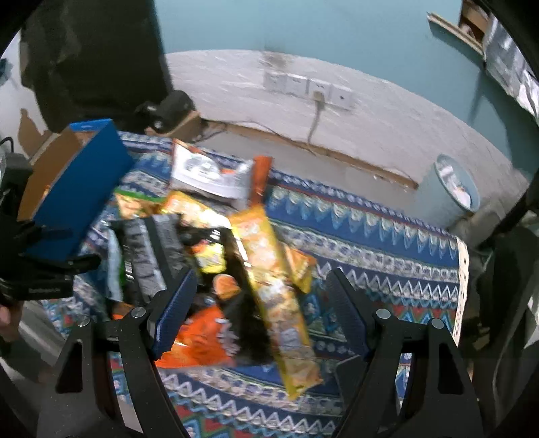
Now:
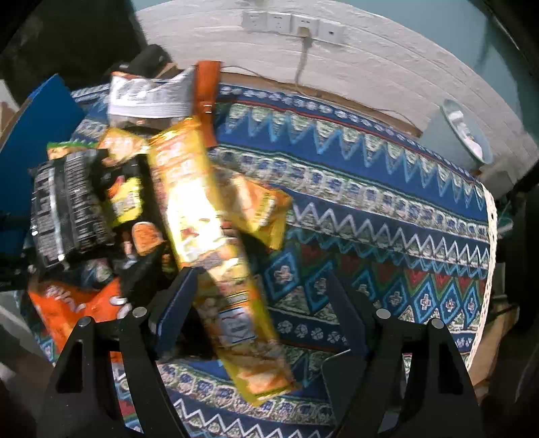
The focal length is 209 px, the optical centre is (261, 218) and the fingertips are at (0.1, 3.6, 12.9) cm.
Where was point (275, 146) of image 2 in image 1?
[305, 223]
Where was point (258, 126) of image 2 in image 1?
[293, 206]
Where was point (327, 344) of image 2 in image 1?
[337, 354]
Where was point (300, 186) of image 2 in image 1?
[321, 251]
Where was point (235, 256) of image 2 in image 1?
[291, 297]
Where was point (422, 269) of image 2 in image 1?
[403, 304]
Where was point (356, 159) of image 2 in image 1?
[359, 232]
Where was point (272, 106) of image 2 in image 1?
[303, 191]
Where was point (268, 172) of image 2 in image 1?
[300, 241]
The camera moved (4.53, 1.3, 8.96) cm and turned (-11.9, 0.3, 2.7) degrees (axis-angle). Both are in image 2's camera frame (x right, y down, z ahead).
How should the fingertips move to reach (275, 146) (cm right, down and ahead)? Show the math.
Match in image 1: (305, 223)
Lens distortion: too large to triangulate
Depth by eye ≈ 18.7 cm
Right of the camera ≈ 1.3 cm
Down from the camera ≈ -6.7 cm
From the fingertips = (right, down, depth) - fingertips = (1.3, -6.7, 18.7) - (0.1, 3.6, 12.9) = (1.2, -10.3, 5.8) cm
Between the fingers? no
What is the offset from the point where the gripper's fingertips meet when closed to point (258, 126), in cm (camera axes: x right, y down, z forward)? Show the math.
Match in image 1: (293, 206)
Lens distortion: too large to triangulate
Depth by eye ≈ 19.1 cm
Right of the camera ≈ -0.2 cm
Down from the camera ≈ -9.0 cm
From the fingertips = (right, down, depth) - fingertips = (-0.2, -9.0, 19.1) - (0.1, 3.6, 12.9) = (-0.3, -12.6, 6.2) cm
Between the fingers? no
